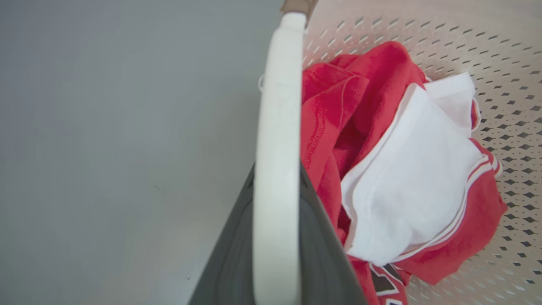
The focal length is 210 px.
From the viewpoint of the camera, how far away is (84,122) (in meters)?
0.187

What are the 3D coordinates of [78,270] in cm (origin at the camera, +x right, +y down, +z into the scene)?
(-17.4, 11.4, 17.8)

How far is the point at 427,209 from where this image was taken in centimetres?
14.5

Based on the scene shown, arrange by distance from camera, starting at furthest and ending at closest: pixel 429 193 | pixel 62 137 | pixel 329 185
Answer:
pixel 62 137
pixel 429 193
pixel 329 185

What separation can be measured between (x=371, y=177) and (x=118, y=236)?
21.9 centimetres

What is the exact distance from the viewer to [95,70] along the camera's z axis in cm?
19.1

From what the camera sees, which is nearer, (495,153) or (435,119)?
(435,119)

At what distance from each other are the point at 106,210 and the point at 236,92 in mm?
164

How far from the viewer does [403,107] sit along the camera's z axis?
0.398ft

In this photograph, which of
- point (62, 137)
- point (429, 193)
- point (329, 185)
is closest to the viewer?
point (329, 185)

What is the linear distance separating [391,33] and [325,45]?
0.051 metres

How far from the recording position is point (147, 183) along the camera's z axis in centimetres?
19.1

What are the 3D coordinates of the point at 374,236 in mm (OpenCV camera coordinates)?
(67, 59, 131)

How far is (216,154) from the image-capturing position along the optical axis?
0.201 meters

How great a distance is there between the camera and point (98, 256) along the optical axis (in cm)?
18.1

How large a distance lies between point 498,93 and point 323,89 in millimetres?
180

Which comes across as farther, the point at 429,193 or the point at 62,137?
the point at 62,137

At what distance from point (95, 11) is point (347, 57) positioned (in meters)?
0.243

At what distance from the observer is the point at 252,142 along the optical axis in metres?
0.206

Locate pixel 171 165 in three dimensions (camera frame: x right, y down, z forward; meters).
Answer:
(-0.093, 0.019, 0.195)

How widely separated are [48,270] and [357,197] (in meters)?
0.273

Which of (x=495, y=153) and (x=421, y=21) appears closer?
(x=421, y=21)

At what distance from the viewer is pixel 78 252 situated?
7.05 inches
